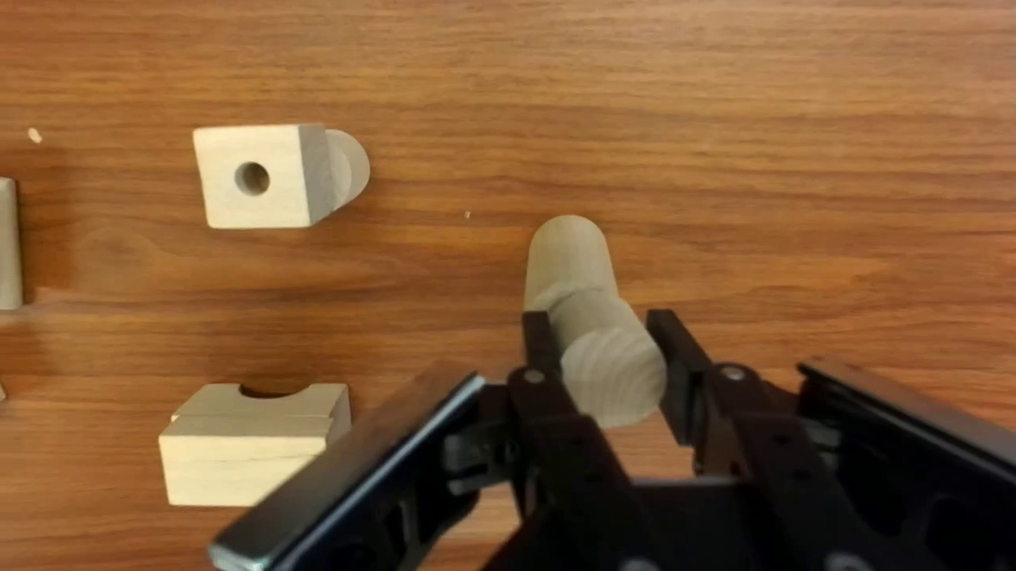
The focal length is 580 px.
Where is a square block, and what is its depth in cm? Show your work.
Position in the image: (263, 161)
Opposite edges: (201, 178), (333, 175)
Apparent span = √((333 - 201)² + (178 - 175)²) = 132 px
Real span ≈ 4.0 cm
Depth = focal length × real span / apparent span = 580 × 4.0 / 132 = 17.6 cm
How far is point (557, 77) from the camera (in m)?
0.22
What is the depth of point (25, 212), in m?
0.24
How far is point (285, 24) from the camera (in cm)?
21.6
